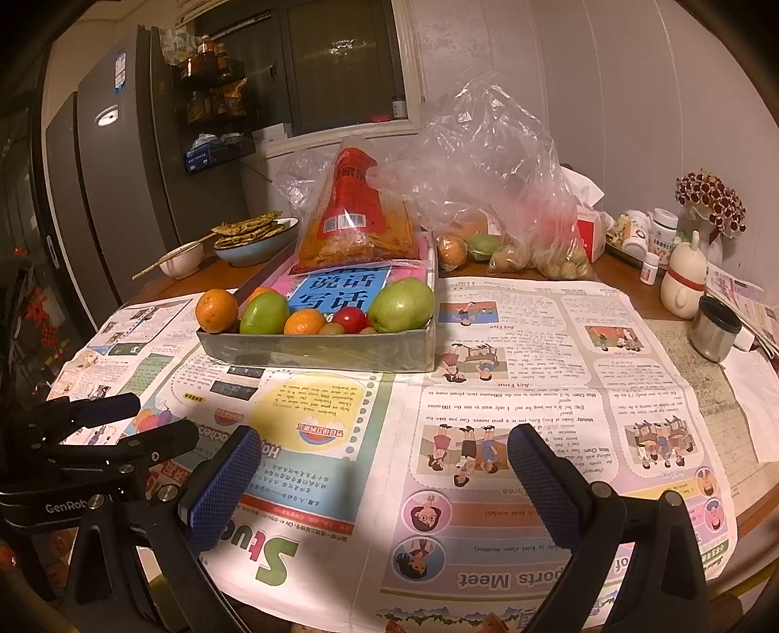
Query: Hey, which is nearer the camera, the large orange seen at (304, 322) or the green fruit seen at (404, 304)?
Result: the green fruit
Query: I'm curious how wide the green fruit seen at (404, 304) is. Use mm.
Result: 49 millimeters
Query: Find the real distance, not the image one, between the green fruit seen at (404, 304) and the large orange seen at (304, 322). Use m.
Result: 0.091 meters
